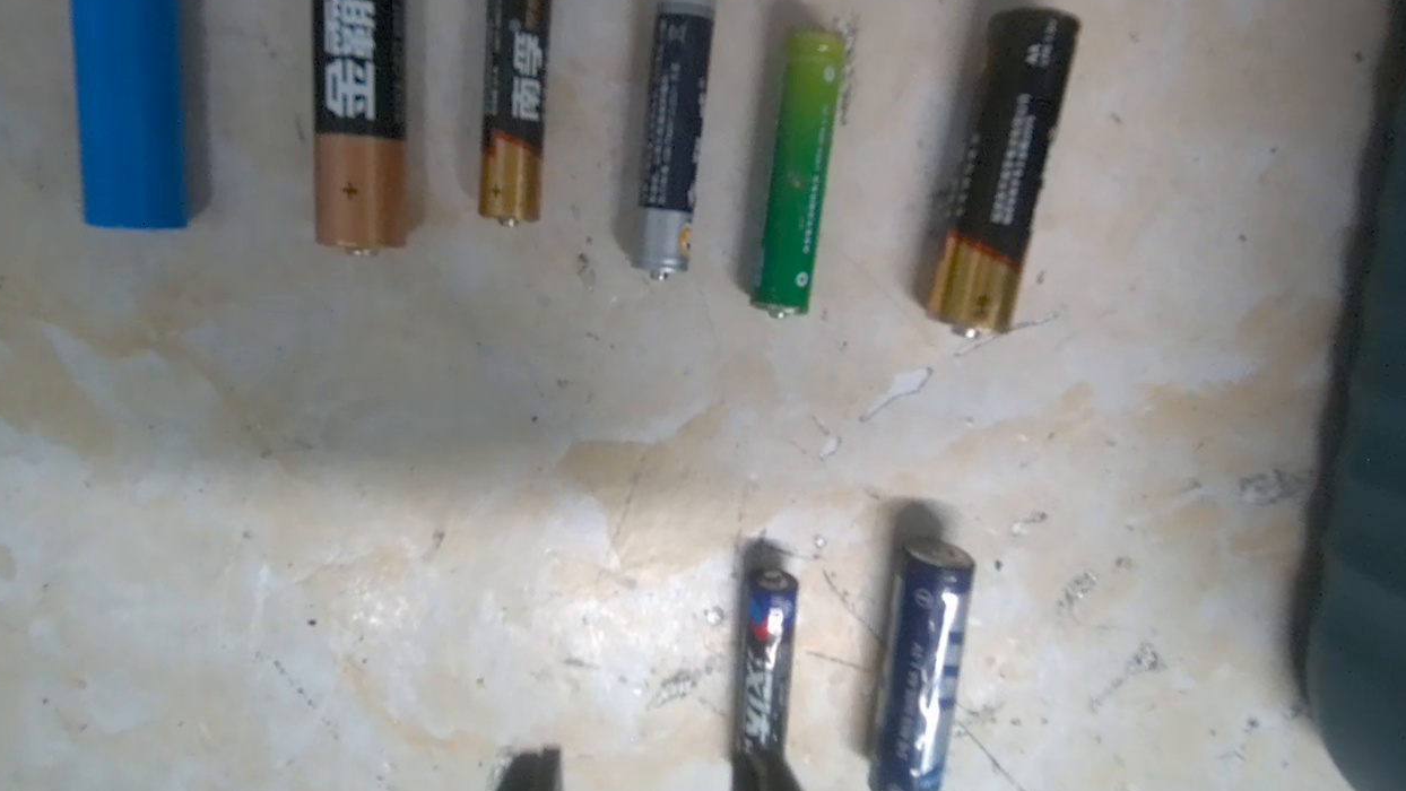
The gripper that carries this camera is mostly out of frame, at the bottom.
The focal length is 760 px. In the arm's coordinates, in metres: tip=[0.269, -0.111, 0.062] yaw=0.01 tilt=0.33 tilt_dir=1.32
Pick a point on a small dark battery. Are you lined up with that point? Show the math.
Small dark battery: at (772, 588)
Where the gripper would land: (645, 597)
Error right in the image ≈ 0.023 m
Error up in the image ≈ 0.005 m
Image right, in the arm's axes = (cos(yaw), sin(yaw)) = (cos(0.01), sin(0.01)) = (1.000, 0.010)
Image up, in the arm's axes = (-sin(yaw), cos(yaw)) = (-0.010, 1.000)
Move = error right * image right + error up * image up = 0.023 * (1.000, 0.010) + 0.005 * (-0.010, 1.000) = (0.023, 0.005) m
New position = tip + move = (0.269, -0.111) + (0.023, 0.005) = (0.292, -0.106) m
Distance to move = sqrt(0.023^2 + 0.005^2) = 0.024 m
Lined up (within 0.02 m)? 0.024 >= 0.02, so no
